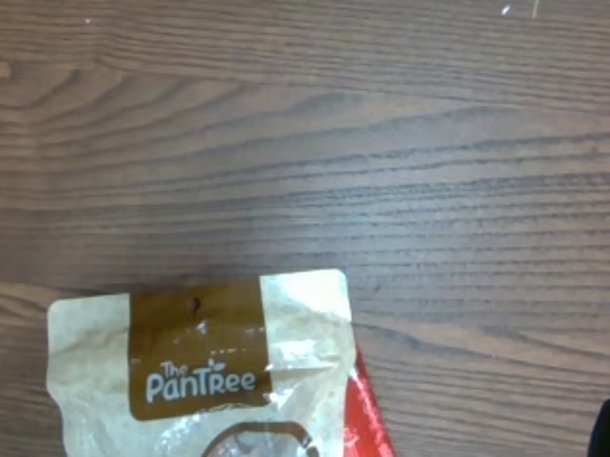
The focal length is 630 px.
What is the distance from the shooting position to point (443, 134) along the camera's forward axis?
35.2 cm

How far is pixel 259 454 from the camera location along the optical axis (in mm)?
312

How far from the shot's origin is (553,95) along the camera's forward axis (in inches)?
14.09

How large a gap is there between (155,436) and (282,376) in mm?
69

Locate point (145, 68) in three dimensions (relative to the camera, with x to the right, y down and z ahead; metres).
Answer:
(-0.090, -0.090, 0.344)

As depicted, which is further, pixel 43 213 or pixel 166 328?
pixel 43 213

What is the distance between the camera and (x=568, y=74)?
0.360m

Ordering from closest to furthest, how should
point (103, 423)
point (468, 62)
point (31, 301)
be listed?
point (103, 423), point (31, 301), point (468, 62)

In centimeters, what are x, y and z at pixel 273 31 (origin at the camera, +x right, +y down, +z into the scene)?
(-1.9, -11.1, 35.0)

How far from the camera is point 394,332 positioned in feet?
1.121

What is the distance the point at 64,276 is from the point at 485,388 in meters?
0.233

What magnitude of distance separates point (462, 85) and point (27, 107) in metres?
0.243

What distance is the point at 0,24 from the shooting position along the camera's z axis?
34.0 cm

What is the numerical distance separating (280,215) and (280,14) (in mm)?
114

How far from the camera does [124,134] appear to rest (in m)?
0.340

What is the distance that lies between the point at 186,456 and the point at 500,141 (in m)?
0.235

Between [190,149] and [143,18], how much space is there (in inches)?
3.18

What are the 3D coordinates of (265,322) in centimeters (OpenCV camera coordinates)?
(-2.1, 4.7, 31.6)

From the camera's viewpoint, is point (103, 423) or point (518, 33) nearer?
point (103, 423)

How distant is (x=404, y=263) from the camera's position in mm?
345

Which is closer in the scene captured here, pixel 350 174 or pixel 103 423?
pixel 103 423

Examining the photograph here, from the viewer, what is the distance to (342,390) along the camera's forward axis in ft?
1.063

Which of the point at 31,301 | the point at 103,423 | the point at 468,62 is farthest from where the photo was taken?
the point at 468,62
